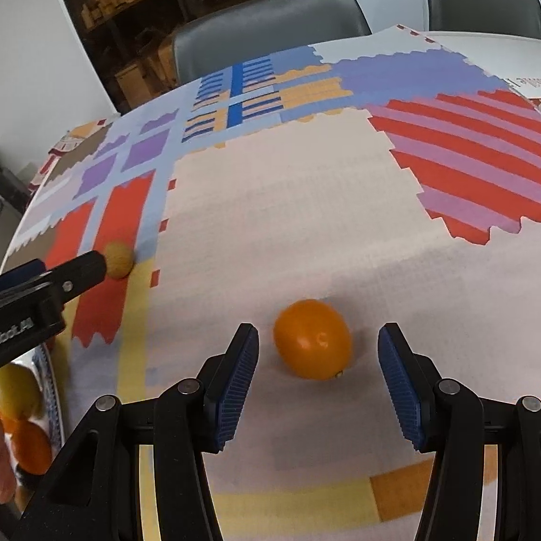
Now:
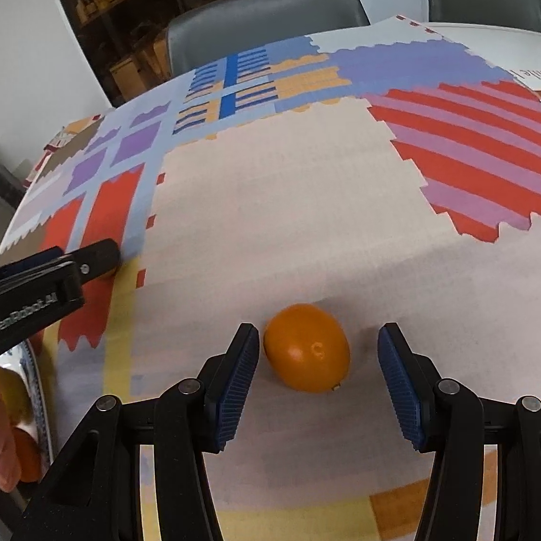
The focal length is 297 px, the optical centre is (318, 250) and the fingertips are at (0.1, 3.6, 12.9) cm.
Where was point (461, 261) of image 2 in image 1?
[454, 262]
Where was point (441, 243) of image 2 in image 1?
[436, 246]
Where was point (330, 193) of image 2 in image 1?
[333, 199]
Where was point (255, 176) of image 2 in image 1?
[262, 183]
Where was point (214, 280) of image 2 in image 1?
[225, 280]
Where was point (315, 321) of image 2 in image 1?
[320, 313]
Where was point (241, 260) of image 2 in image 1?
[251, 261]
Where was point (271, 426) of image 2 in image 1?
[279, 411]
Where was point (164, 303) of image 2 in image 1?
[177, 301]
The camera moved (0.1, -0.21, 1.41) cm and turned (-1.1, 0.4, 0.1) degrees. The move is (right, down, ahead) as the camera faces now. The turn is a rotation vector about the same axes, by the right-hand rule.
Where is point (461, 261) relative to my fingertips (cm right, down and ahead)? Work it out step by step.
Same point in image 1: (454, 262)
Lens distortion: too large to triangulate
Estimated depth ≈ 13.9 cm
Right of the camera ≈ 7.3 cm
Down from the camera ≈ 0.5 cm
Offset = (right, down, depth) - fingertips = (7.3, 0.5, 13.9) - (0.1, 3.6, 12.9) = (7.2, -3.1, 1.0) cm
Between the fingers? no
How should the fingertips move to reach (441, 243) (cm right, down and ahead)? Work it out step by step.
Same point in image 1: (436, 246)
Lens distortion: small
With the camera's turn undone = (436, 246) rotated by (1.1, -0.4, -0.1) degrees = (434, 240)
Shift in x = 434 - 441 = -7 px, too small to triangulate
Estimated depth ≈ 14.6 cm
Right of the camera ≈ 6.5 cm
Down from the camera ≈ -0.4 cm
Offset = (right, down, depth) - fingertips = (6.5, -0.4, 14.6) - (0.1, 3.6, 12.9) = (6.4, -4.0, 1.7) cm
Between the fingers? no
